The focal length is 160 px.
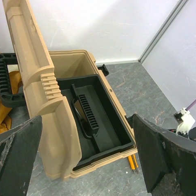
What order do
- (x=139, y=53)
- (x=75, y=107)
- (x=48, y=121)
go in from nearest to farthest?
(x=48, y=121)
(x=75, y=107)
(x=139, y=53)

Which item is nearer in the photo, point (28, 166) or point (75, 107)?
point (28, 166)

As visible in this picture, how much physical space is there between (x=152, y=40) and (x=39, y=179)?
94.2 centimetres

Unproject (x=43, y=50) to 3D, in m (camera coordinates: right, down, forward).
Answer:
(-0.080, -0.070, 0.231)

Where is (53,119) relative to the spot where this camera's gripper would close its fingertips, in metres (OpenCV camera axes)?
(-0.046, 0.007, 0.050)

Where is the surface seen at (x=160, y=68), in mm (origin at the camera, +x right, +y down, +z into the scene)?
(381, -182, 1001)

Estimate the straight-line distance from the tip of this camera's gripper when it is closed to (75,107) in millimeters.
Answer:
379

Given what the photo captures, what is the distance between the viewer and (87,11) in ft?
2.145

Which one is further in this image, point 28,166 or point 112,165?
point 112,165

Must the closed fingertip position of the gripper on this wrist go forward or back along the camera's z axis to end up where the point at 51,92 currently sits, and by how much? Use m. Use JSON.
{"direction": "forward", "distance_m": 0.056}

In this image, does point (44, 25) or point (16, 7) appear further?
point (44, 25)

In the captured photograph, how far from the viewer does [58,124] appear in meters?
0.196

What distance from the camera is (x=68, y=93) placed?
560 millimetres

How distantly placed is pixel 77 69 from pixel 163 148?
66.1cm

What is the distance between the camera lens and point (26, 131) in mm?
109

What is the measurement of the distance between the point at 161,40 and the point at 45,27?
67.9cm

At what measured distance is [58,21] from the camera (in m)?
0.632

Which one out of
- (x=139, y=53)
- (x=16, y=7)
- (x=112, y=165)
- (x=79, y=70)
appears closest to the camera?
(x=16, y=7)

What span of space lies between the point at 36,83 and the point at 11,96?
11.1cm

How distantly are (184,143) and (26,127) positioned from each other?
9.9cm

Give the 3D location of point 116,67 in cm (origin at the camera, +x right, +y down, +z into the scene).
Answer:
(10.9, -18.1, 95.9)

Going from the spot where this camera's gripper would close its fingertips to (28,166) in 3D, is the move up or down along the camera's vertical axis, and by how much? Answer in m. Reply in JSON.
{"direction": "down", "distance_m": 0.029}

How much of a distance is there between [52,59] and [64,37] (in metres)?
0.155

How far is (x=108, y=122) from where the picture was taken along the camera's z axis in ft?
1.800

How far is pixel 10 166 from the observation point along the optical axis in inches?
3.39

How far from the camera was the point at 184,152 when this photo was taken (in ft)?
0.236

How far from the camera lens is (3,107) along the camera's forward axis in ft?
1.517
